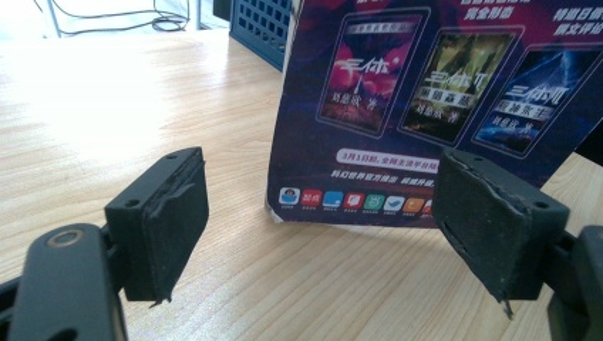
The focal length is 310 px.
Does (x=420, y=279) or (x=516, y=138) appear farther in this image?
(x=420, y=279)

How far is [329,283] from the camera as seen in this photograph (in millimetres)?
202

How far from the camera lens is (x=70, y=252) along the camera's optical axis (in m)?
0.061

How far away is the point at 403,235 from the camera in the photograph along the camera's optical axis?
0.247m

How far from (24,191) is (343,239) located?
22.0 centimetres

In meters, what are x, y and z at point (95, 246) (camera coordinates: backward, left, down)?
(-0.062, 0.042, 0.016)

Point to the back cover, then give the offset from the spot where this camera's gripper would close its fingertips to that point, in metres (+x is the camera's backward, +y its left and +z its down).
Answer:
(427,107), offset (-0.061, -0.061, -0.042)

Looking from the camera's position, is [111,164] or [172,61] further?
[172,61]

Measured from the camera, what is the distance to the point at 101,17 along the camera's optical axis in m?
1.745

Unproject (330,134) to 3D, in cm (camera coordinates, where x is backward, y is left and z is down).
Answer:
(-18.2, -1.8, -2.1)

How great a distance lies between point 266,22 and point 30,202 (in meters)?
0.335

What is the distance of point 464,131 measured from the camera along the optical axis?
0.182 m

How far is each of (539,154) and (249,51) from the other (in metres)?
0.379

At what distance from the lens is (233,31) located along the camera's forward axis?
0.468 m

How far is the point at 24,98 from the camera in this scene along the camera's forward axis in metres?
0.268

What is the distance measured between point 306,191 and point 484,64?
4.89 inches

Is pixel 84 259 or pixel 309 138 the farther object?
pixel 309 138

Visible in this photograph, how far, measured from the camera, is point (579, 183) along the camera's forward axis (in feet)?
1.226
